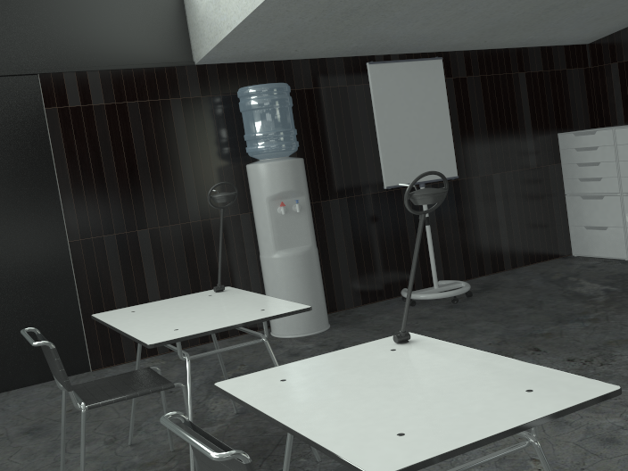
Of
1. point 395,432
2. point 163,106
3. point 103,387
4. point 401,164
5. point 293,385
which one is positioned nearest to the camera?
point 395,432

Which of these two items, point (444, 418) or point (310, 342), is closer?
point (444, 418)

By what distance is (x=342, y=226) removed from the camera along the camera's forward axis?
6.23 metres

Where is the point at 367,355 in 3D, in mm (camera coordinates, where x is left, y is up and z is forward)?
(-166, -367, 2436)

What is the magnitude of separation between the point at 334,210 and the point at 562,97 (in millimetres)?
2715

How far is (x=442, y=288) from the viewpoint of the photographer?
20.4ft

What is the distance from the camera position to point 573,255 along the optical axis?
745 centimetres

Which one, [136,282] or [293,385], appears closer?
[293,385]

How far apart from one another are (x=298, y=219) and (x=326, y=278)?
0.81 m

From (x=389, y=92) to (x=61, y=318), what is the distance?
2.85m

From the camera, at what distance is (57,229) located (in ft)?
17.1

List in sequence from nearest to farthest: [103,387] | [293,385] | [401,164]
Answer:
[293,385], [103,387], [401,164]

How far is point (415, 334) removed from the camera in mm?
2609

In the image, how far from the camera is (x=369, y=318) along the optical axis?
591 cm

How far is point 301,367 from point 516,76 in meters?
5.36

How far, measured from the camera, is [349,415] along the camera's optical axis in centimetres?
193

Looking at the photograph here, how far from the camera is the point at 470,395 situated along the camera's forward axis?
196 centimetres

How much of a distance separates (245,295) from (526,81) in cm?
443

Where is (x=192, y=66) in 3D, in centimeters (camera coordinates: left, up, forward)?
(87, 120, 561)

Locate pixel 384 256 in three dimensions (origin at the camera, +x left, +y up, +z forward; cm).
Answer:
(-57, -17, 644)

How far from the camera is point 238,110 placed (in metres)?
5.78

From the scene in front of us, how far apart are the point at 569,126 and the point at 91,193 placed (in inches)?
177

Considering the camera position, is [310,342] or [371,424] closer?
[371,424]
